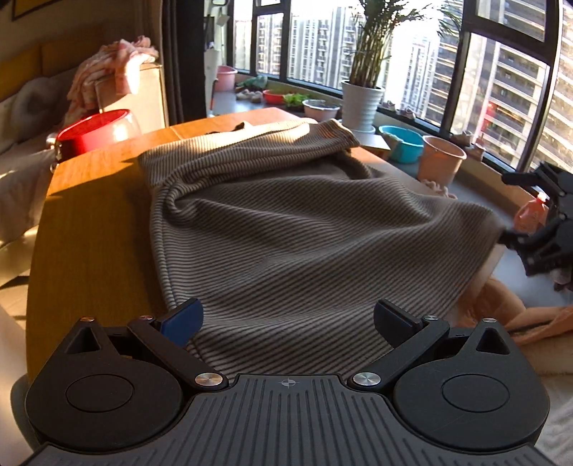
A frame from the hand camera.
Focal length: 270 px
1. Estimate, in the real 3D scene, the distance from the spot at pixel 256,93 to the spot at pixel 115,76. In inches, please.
93.9 in
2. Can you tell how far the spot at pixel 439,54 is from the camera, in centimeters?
140.9 cm
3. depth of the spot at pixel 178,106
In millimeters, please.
1036 mm
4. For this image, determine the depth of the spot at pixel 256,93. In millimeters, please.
2725 mm
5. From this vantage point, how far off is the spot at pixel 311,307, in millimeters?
196 mm
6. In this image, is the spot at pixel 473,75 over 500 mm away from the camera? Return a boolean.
True
